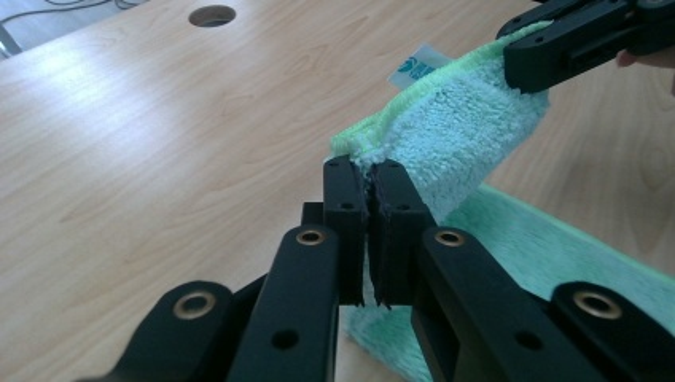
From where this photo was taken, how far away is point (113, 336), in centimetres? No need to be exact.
Close to 17 centimetres.
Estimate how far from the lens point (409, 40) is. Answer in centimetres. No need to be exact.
Roughly 34 centimetres.
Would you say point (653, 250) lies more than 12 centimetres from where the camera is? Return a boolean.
True
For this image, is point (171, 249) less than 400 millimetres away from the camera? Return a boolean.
True
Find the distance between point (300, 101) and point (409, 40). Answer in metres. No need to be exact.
About 0.14 metres.
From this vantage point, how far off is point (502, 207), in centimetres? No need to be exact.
Its depth is about 21 centimetres.
